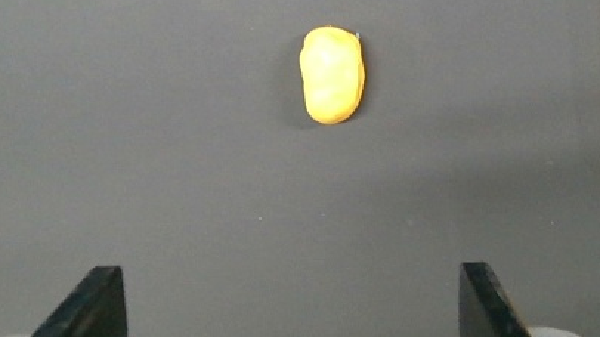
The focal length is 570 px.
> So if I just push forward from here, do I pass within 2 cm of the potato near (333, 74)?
Nope
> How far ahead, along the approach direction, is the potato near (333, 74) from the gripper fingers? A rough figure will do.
About 38 cm
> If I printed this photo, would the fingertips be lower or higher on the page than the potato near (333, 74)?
Lower
